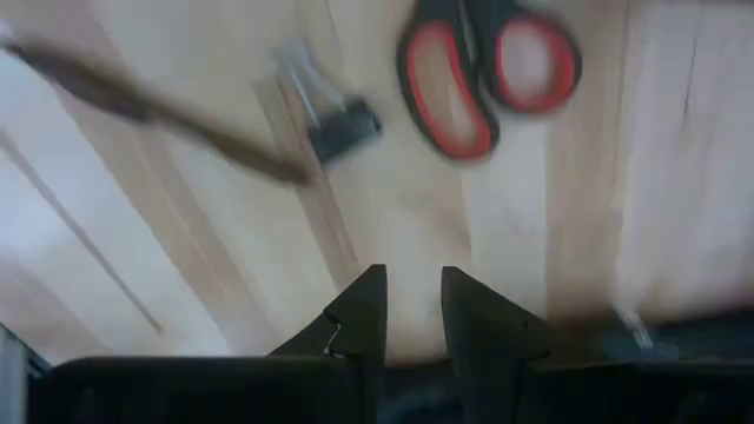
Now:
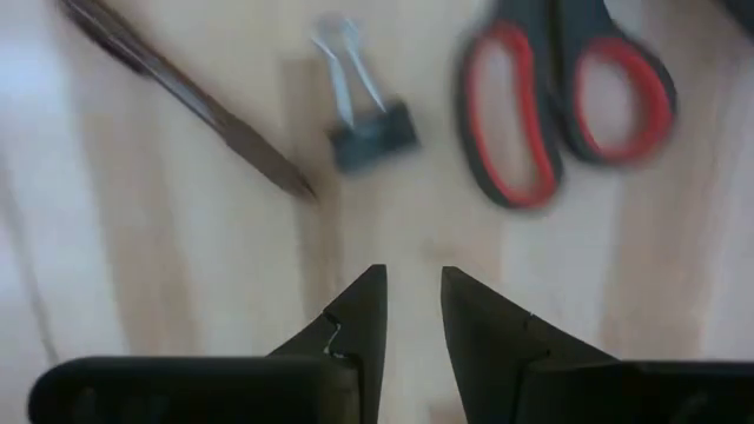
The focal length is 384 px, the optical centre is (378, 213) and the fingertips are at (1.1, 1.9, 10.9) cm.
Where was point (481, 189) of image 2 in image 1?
[438, 150]
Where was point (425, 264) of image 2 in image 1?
[408, 214]
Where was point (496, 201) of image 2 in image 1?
[451, 159]
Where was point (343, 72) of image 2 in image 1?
[303, 87]
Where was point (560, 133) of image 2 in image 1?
[490, 97]
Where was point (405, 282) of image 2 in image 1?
[396, 233]
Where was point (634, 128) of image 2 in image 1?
[551, 81]
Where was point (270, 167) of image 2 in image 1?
[270, 169]
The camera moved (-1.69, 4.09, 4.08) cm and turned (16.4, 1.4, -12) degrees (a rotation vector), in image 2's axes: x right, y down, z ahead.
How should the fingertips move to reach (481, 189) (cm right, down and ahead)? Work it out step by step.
Match in image 1: (438, 150)
Lens distortion: small
Corrected for the turn = (438, 150) rotated by (-16.4, -1.4, 12) degrees = (429, 273)
Parallax in y = 273 - 189 = 84 px
Pixels from centre = 273 - 213 = 60 px
Depth = (focal length * move down - pixels from centre * move ahead) / parallax = (384 * 4.09 - 60 * 4.08) / 84 = (1570.56 - 244.8) / 84 = 1325.76 / 84 = 15.8 cm
Right of the camera = (x - centre x) * depth / focal length = (481 - 378) * 15.8 / 384 = 4.2 cm
Down from the camera = (y - centre y) * depth / focal length = (189 - 213) * 15.8 / 384 = -1.0 cm
From the fingertips = (right, down, depth) - fingertips = (4.2, -1.0, 15.8) - (1.1, 1.9, 10.9) = (3.1, -2.9, 4.9) cm
Is that point where the fingertips would close? no
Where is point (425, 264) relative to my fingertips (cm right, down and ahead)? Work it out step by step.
Match in image 1: (408, 214)
Lens distortion: small
Corrected for the turn = (408, 214) rotated by (-16.4, -1.4, 12) degrees = (387, 332)
Parallax in y = 332 - 264 = 68 px
Pixels from centre = 332 - 213 = 119 px
Depth = (focal length * move down - pixels from centre * move ahead) / parallax = (384 * 4.09 - 119 * 4.08) / 68 = (1570.56 - 485.52) / 68 = 1085.04 / 68 = 16.0 cm
Right of the camera = (x - centre x) * depth / focal length = (425 - 378) * 16.0 / 384 = 2.0 cm
Down from the camera = (y - centre y) * depth / focal length = (264 - 213) * 16.0 / 384 = 2.1 cm
From the fingertips = (right, down, depth) - fingertips = (2.0, 2.1, 16.0) - (1.1, 1.9, 10.9) = (0.9, 0.2, 5.1) cm
Is that point where the fingertips would close? no
